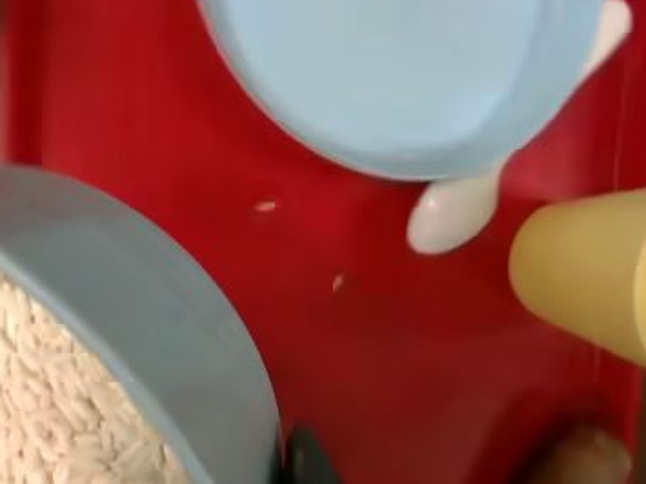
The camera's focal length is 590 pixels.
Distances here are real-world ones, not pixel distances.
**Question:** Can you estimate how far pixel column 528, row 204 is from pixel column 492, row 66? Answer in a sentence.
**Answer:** They're about 6.8 cm apart.

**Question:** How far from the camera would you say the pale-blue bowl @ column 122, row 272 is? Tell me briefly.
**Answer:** About 8.1 cm.

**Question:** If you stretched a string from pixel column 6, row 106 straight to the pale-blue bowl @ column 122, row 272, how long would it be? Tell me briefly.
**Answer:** Just about 16.4 cm.

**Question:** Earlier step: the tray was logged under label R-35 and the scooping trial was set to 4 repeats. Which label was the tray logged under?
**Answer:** R-35

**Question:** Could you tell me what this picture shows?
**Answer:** A blue-grey bowl of white rice-like grains sits on a red tray with a light blue dish, a white spoon and a yellow cup-like object, and a couple of loose grains lie between them.

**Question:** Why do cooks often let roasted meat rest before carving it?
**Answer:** To help it keep its juices

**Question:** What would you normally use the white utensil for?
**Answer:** Scooping or eating food

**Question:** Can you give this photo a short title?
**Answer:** Rice and dishes on red

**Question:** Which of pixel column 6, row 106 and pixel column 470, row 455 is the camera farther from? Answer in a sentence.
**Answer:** Pixel column 470, row 455 is deeper.

